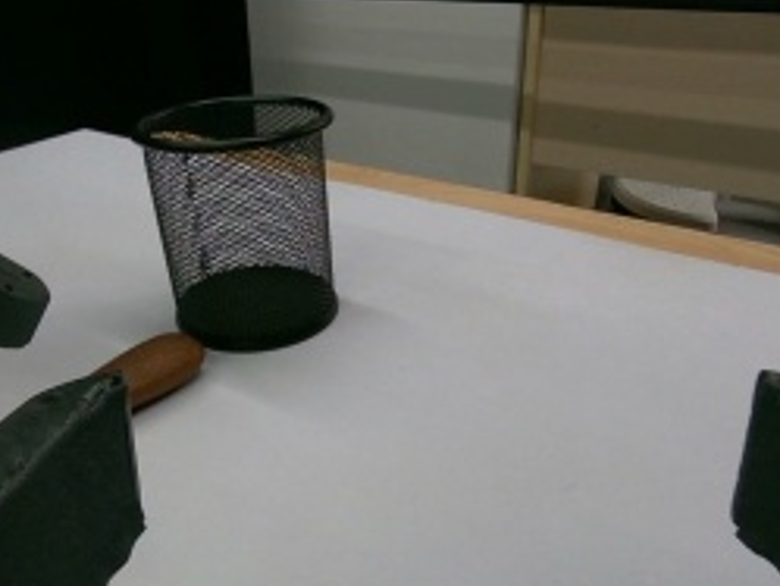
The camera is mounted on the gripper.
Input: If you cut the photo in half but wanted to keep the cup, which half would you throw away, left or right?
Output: right
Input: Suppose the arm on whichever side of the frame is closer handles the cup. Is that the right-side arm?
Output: no
